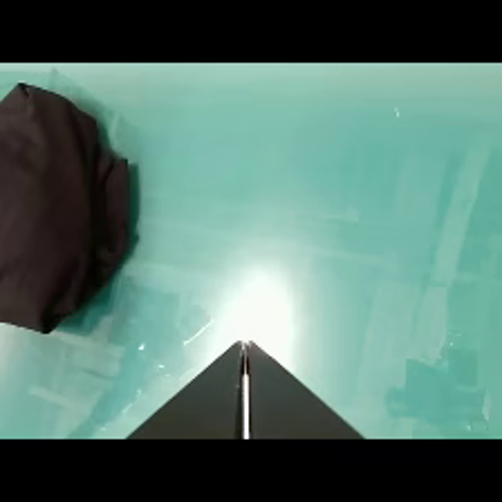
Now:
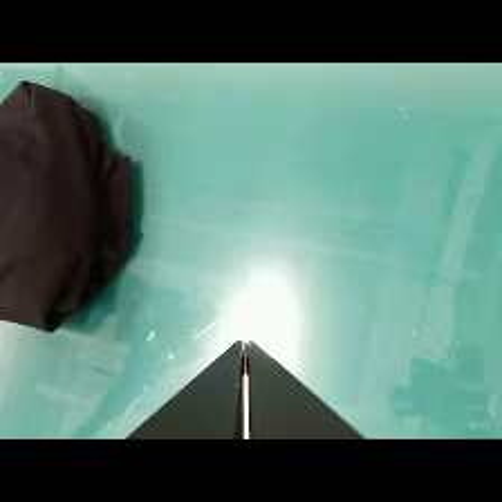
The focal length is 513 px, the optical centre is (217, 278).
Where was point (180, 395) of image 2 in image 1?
on the gripper
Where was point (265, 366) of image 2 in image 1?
on the gripper
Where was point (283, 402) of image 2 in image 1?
on the gripper
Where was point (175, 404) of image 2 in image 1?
on the gripper
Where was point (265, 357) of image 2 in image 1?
on the gripper
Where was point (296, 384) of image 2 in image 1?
on the gripper
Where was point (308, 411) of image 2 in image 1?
on the gripper
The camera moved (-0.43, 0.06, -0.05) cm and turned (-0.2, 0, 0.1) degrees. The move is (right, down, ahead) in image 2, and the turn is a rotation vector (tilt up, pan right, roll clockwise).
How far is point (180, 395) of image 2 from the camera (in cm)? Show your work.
Same point in image 1: it moves with the camera, so can't triangulate
Estimated depth ≈ 12.3 cm
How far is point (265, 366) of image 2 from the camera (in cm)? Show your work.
Same point in image 1: it moves with the camera, so can't triangulate
Estimated depth ≈ 14.2 cm
